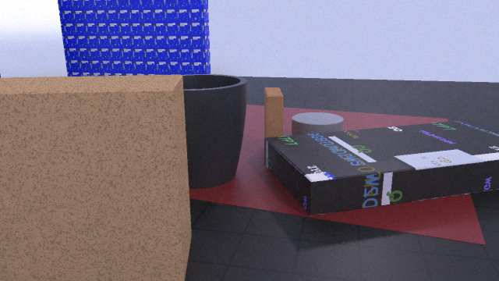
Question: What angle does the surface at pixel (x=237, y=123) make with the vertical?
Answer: 6°

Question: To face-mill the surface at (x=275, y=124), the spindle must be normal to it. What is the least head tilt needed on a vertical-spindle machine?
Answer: 90°

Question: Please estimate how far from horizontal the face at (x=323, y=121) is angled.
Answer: 1°

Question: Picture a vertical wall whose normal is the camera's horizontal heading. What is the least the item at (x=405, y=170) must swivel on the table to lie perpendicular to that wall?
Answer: 75°

